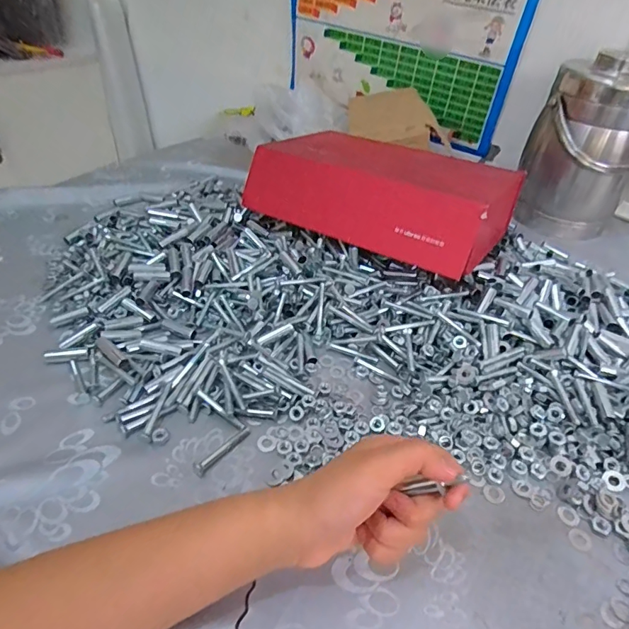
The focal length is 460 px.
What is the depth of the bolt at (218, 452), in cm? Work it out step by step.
Edge pixels: (195, 473), (247, 428)
True size ≈ 5.6 cm
Size in the image = √((247 - 195)² + (473 - 428)²) = 69 px
Depth = focal length · true size / size in the image = 460 · 5.6 / 69 = 37.3 cm
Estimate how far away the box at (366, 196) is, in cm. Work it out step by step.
Edge pixels: (248, 172), (507, 229)
True size ≈ 34.1 cm
Size in the image = √((507 - 248)² + (229 - 172)²) = 265 px
Depth = focal length · true size / size in the image = 460 · 34.1 / 265 = 59.2 cm
